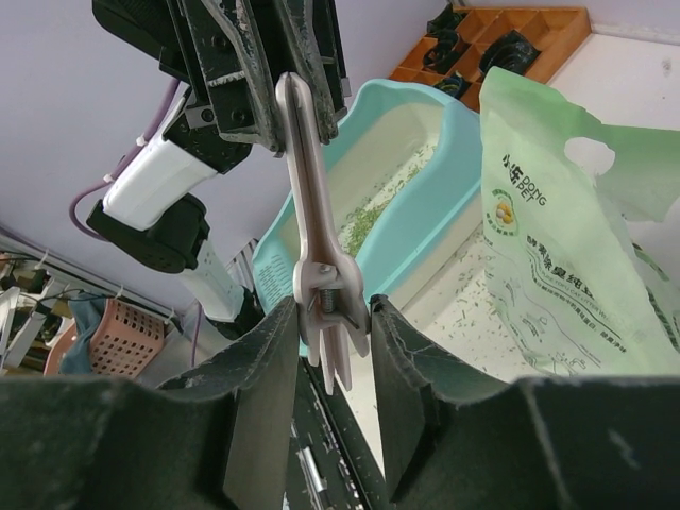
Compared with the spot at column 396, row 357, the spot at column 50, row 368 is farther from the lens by 95.6 centimeters.
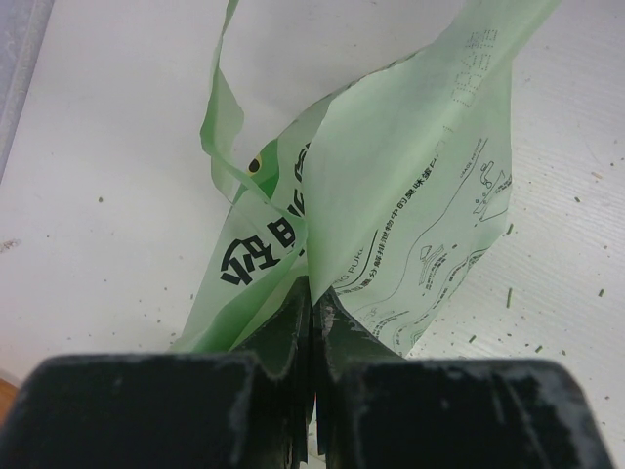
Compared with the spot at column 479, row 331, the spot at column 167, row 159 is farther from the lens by 5.6 centimeters.
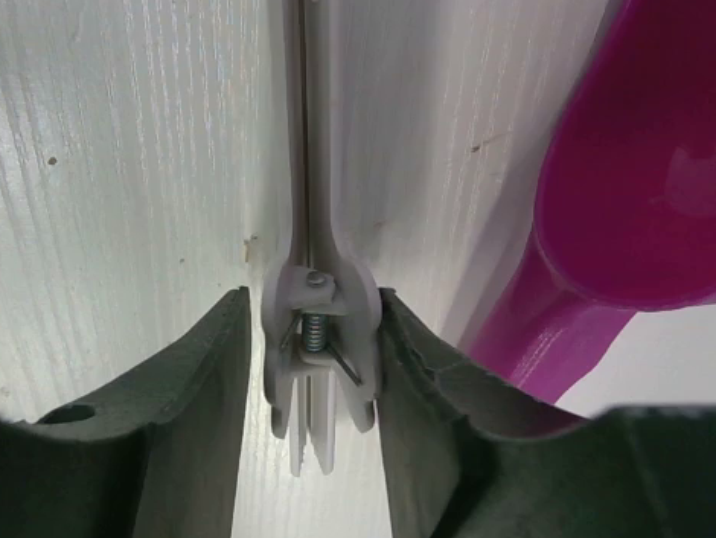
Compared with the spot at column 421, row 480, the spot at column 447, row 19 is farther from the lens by 3.0 centimeters.
